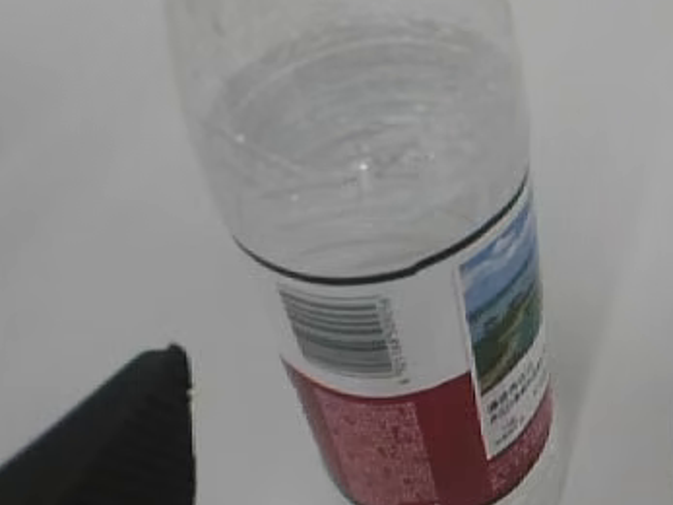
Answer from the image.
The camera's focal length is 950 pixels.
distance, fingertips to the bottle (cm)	6.1
